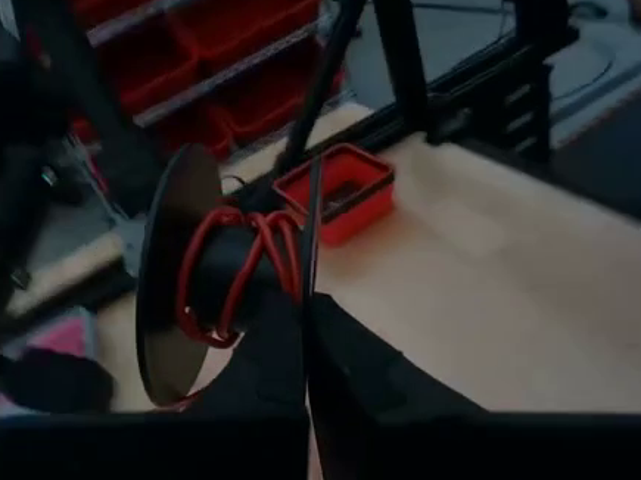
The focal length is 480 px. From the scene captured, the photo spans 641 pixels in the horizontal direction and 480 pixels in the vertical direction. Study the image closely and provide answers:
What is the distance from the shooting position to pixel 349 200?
1.708ft

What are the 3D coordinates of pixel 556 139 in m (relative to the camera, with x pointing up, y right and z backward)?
(0.156, 0.361, -0.777)

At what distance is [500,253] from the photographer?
18.36 inches

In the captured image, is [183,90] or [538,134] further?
[183,90]

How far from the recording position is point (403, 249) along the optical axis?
512 mm

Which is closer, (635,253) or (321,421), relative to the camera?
(321,421)

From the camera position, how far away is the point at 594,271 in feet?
1.37

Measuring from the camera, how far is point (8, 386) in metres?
0.20

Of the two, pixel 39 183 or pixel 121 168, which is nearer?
pixel 39 183

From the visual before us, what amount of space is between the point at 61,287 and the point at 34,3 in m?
0.40

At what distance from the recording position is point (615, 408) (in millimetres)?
332

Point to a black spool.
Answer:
[165, 267]

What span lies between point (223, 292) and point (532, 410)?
297 mm

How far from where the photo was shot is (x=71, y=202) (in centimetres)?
28.3

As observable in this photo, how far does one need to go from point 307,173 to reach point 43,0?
1.129ft

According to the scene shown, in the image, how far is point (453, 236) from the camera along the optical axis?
505mm

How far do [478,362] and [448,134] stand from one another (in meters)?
0.35

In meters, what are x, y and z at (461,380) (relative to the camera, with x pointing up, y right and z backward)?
(-0.107, 0.106, -0.379)
